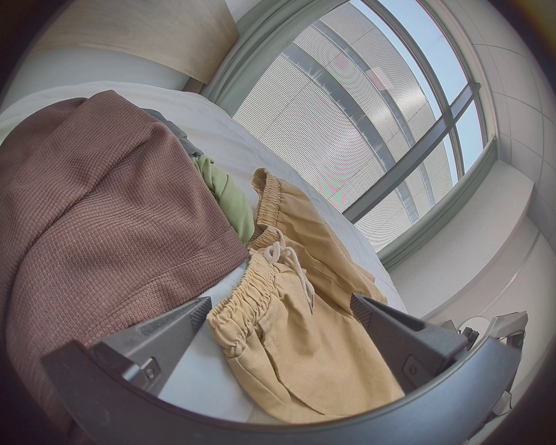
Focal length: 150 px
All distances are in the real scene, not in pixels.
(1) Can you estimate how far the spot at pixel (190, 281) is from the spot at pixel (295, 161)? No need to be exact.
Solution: approx 117 cm
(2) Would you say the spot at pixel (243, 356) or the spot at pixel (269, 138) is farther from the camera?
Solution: The spot at pixel (269, 138) sits farther back.
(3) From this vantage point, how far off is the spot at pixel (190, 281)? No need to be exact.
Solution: Maybe 9 cm.
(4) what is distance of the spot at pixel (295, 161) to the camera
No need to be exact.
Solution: It's about 112 cm away.
